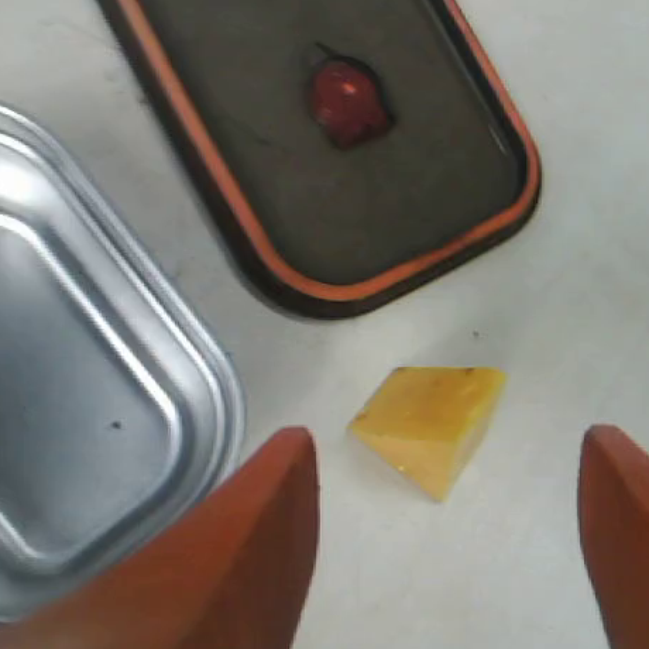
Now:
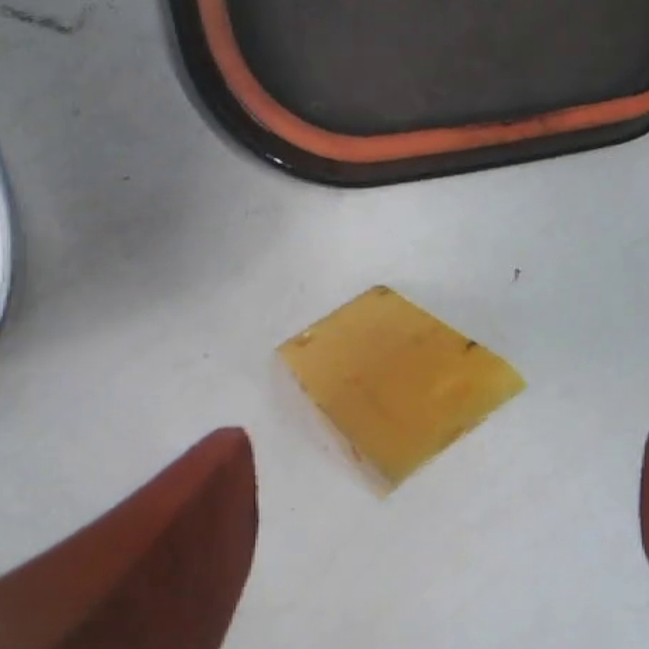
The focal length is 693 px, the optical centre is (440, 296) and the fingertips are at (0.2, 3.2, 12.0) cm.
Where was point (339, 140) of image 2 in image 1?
[349, 288]
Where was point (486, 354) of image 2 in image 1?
[481, 369]
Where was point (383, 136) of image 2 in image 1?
[372, 278]
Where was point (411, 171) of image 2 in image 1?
[393, 293]
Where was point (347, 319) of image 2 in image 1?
[387, 391]
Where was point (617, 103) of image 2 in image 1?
[499, 214]
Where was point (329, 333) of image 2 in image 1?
[378, 403]
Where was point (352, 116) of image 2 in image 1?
[352, 272]
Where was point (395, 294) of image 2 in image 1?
[409, 367]
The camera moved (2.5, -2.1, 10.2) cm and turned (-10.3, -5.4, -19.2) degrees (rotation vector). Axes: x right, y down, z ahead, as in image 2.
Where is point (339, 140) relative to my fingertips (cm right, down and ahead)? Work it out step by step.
Match in image 1: (349, 288)
Lens distortion: small
Corrected for the turn = (349, 288) rotated by (10.3, 5.4, 19.2) degrees = (441, 145)
Shift in x = 441 - 339 = 102 px
Pixels from centre = 441 - 440 = 1 px
Depth = (focal length * move right - pixels from centre * move ahead) / shift = (693 * 2.5 - 1 * 10.2) / 102 = (1732.5 - 10.2) / 102 = 1722.3 / 102 = 16.9 cm
Right of the camera = (x - centre x) * depth / focal length = (339 - 440) * 16.9 / 693 = -2.5 cm
Down from the camera = (y - centre y) * depth / focal length = (140 - 296) * 16.9 / 693 = -3.8 cm
Offset = (right, down, depth) - fingertips = (-2.5, -3.8, 16.9) - (0.2, 3.2, 12.0) = (-2.7, -7.0, 4.9) cm
Between the fingers? no
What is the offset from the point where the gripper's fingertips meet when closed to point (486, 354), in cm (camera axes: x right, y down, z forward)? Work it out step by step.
Match in image 1: (481, 369)
Lens distortion: small
Corrected for the turn = (481, 369) rotated by (10.3, 5.4, 19.2) degrees = (540, 267)
Shift in y = 267 - 354 = -87 px
Pixels from centre = 267 - 296 = -29 px
Depth = (focal length * move down - pixels from centre * move ahead) / shift = (693 * (-2.1) - (-29) * 10.2) / (-87) = (-1455.3 - (-295.8)) / (-87) = -1159.5 / (-87) = 13.3 cm
Right of the camera = (x - centre x) * depth / focal length = (486 - 440) * 13.3 / 693 = 0.9 cm
Down from the camera = (y - centre y) * depth / focal length = (354 - 296) * 13.3 / 693 = 1.1 cm
Offset = (right, down, depth) - fingertips = (0.9, 1.1, 13.3) - (0.2, 3.2, 12.0) = (0.7, -2.1, 1.3) cm
Between the fingers? no
